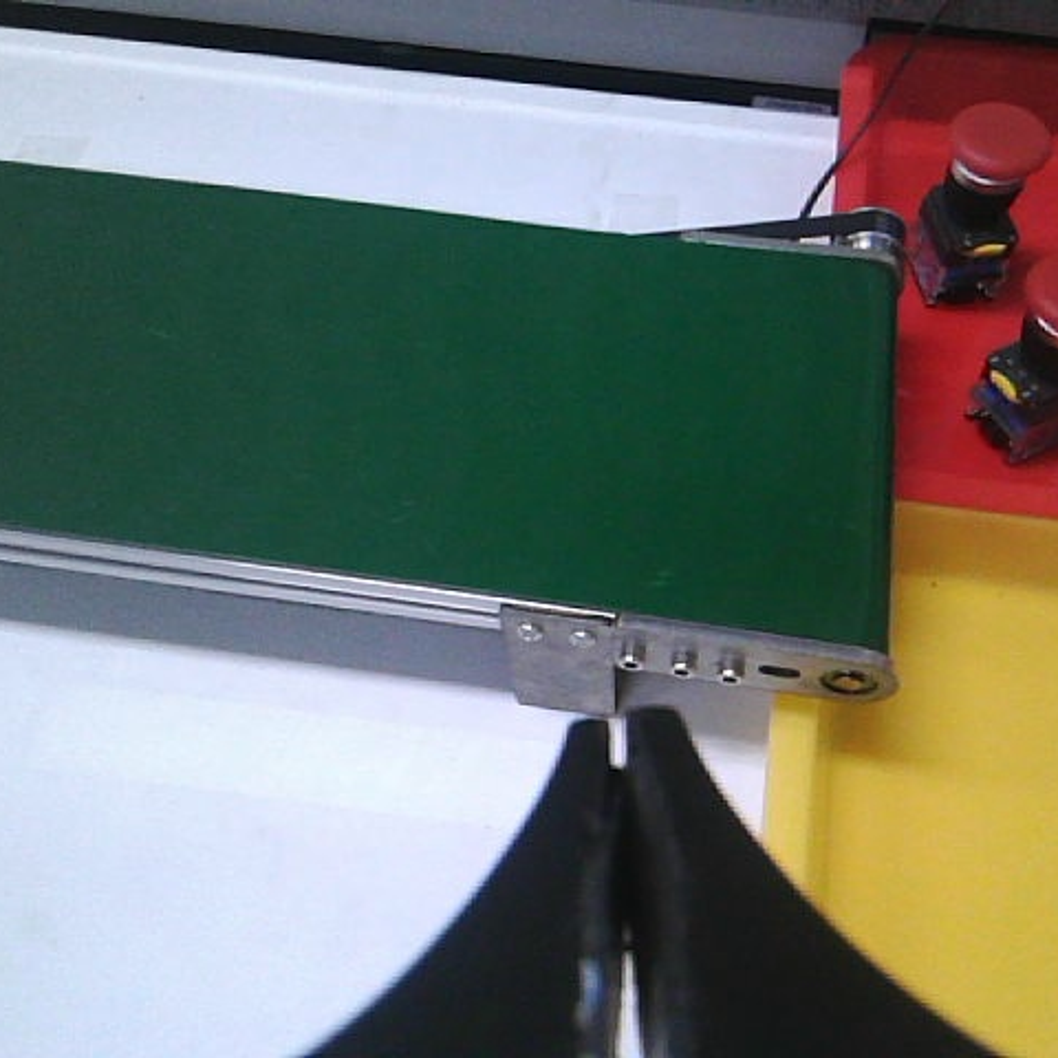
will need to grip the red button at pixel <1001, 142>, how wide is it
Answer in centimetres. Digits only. 3.5
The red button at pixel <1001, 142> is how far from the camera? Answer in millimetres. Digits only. 405
